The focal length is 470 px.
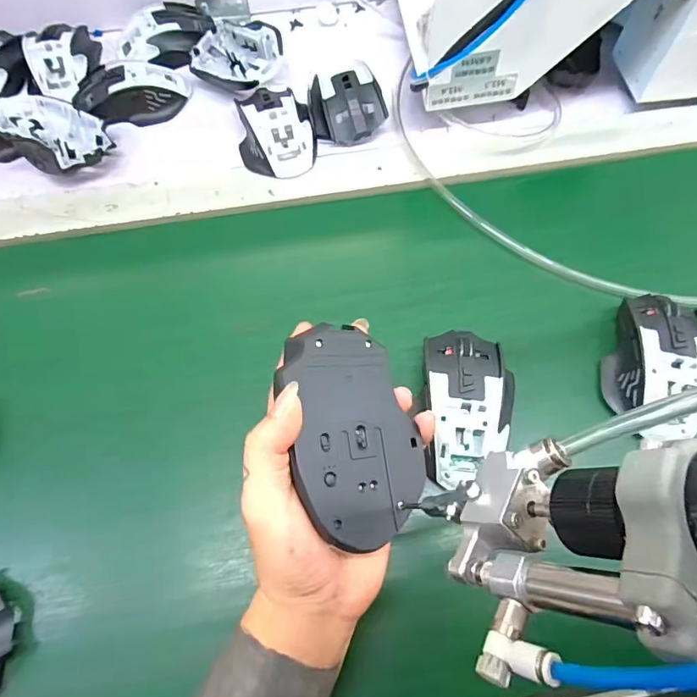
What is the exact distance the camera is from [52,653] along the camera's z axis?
1.026 feet

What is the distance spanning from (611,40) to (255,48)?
0.38 metres

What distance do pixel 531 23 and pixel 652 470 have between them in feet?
1.34

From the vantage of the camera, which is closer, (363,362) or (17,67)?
(363,362)

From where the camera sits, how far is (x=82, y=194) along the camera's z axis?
452mm

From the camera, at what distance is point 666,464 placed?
11.7 centimetres

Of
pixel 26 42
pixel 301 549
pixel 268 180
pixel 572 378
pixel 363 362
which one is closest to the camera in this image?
pixel 301 549

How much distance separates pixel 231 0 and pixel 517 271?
46.3 centimetres

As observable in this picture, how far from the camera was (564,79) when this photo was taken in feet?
1.59

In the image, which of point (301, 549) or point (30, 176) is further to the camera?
point (30, 176)

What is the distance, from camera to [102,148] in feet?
1.46

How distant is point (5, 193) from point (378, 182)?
0.36 metres

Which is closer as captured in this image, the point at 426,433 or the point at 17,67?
the point at 426,433

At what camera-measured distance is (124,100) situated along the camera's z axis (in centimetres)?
47.3

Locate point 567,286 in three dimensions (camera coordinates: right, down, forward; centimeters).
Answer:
(18.2, -5.1, 39.3)

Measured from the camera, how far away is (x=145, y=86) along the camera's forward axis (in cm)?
47.4

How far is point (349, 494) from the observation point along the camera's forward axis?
0.770 feet

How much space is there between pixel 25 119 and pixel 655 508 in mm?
583

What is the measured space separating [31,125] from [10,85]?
0.09 meters

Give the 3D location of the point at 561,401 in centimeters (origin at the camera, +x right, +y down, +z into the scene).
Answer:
(17.4, 4.3, 38.7)

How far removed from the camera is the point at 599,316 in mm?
376

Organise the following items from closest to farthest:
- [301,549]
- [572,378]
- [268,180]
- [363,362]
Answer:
1. [301,549]
2. [363,362]
3. [572,378]
4. [268,180]

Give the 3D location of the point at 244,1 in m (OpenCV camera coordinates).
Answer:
(-0.122, -0.408, 0.552)
